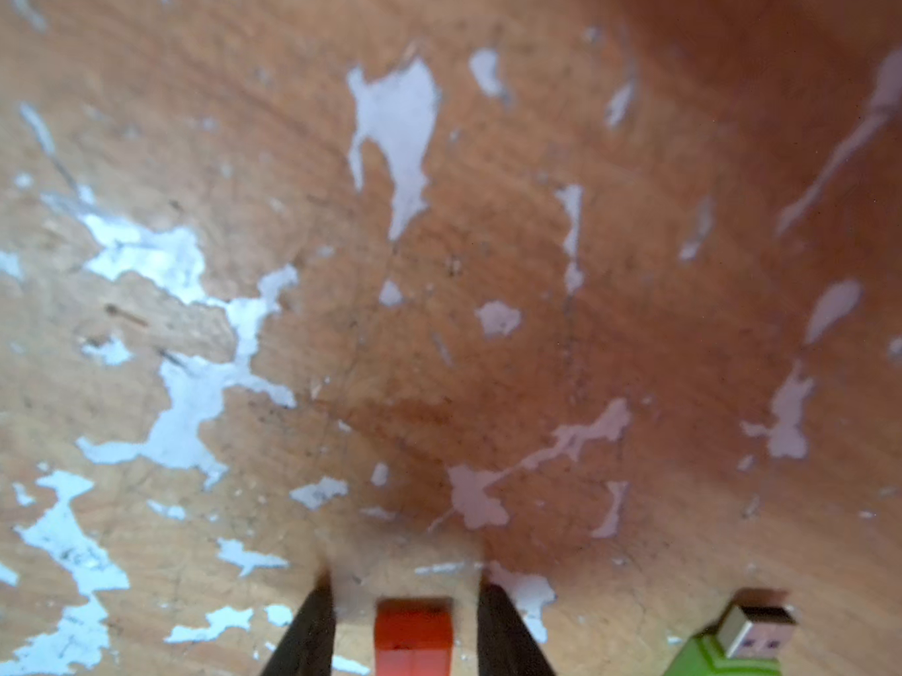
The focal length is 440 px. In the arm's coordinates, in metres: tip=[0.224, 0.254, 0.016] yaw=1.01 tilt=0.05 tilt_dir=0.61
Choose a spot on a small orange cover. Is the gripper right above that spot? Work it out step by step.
Small orange cover: pixel (414, 621)
Going straight down, the gripper lands at: (410, 612)
Error right in the image: about 0.001 m
Error up in the image: about -0.003 m
Image right, in the arm's axes = (cos(yaw), sin(yaw)) = (cos(1.01), sin(1.01)) = (0.532, 0.847)
Image up, in the arm's axes = (-sin(yaw), cos(yaw)) = (-0.847, 0.532)
Move = error right * image right + error up * image up = 0.001 * (0.532, 0.847) + (-0.003) * (-0.847, 0.532) = (0.003, -0.001) m
Target = tip + move = (0.224, 0.254) + (0.003, -0.001) = (0.227, 0.253) m
Length of the move = sqrt(0.003^2 + (-0.001)^2) = 0.003 m
Lined up (within 0.02 m)? 0.003 < 0.02, so yes
